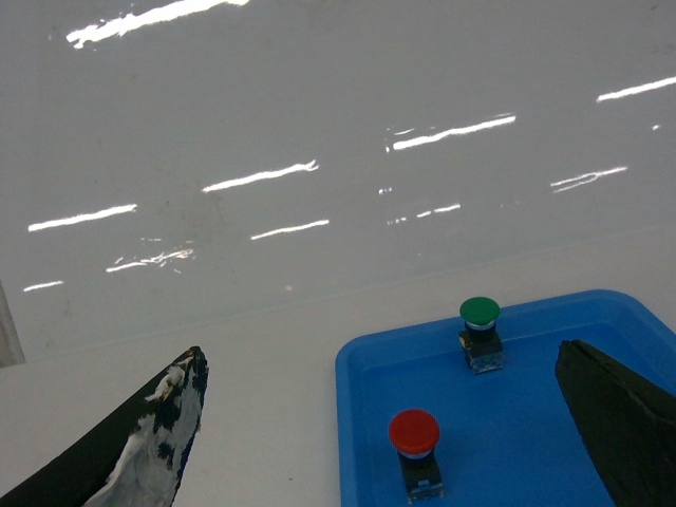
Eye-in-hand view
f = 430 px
Does the width of the red button exceed 0.79 inches? Yep.
From this vantage point, how far off is the shallow blue plastic tray? I need it in inches. 14.3
how far the shallow blue plastic tray located at (510, 449) from the red button located at (414, 428)
I need it in inches. 4.3
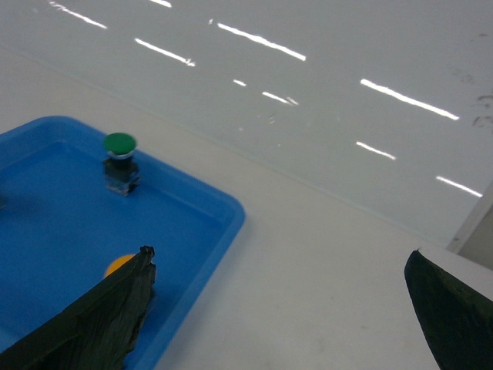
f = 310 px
Does the width of the green-capped button exceed 2 inches? Nope.
From this vantage point, how far off is the tray? I need it in inches. 13.9
how far the tray located at (65, 227) from the green-capped button located at (119, 142)
I need it in inches. 4.5
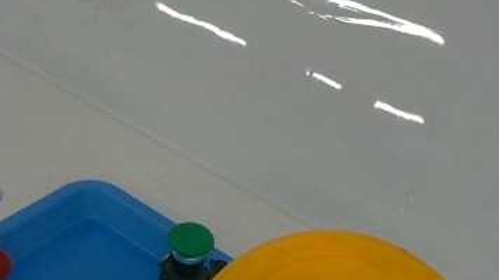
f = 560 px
From this vantage point, how far off is the tray? I need it in inches. 20.4
how far the green-capped button located at (192, 240) from the tray located at (86, 247)
I need it in inches. 5.1
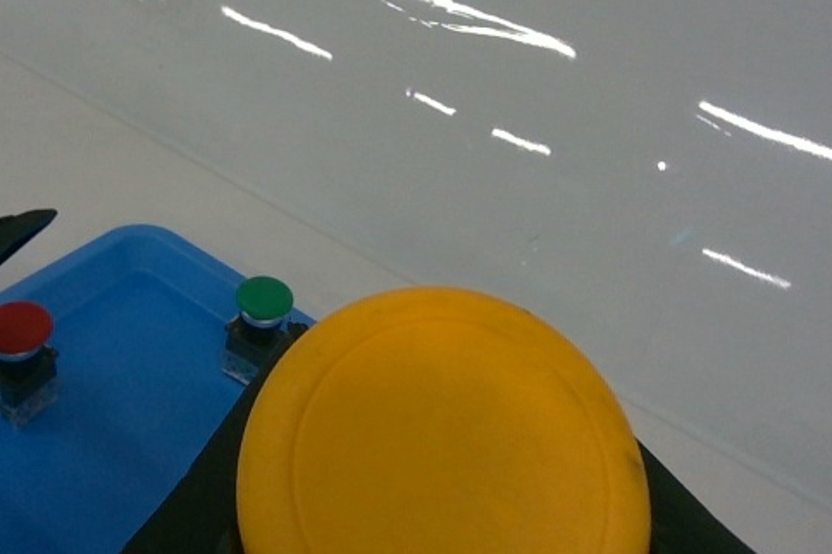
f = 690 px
From this vantage point, how far off is the tray? I need it in inches. 14.7
how far the yellow button located at (438, 448) from the tray located at (19, 513)
I need it in inches. 15.3
